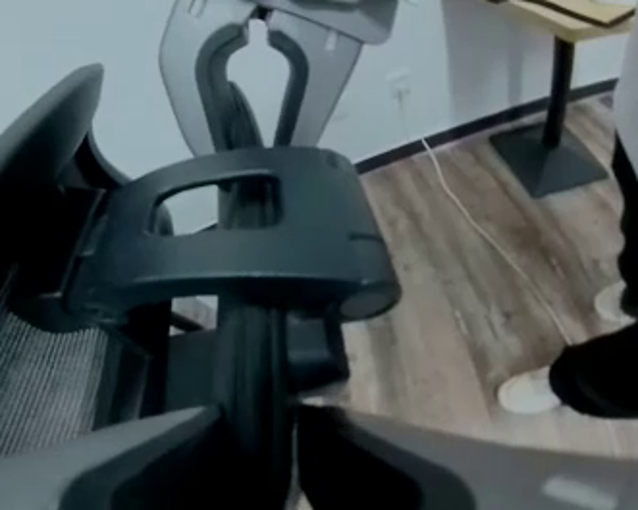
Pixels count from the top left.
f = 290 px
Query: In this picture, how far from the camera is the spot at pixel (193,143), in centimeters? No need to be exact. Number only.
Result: 15
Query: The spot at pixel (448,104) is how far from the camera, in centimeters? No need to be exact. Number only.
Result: 130
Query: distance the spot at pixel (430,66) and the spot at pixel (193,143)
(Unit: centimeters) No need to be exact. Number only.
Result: 135
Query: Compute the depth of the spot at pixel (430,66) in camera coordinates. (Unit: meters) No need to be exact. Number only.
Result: 1.13
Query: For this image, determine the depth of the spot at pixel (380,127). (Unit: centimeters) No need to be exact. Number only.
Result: 133
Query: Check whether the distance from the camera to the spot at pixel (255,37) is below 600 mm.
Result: No.
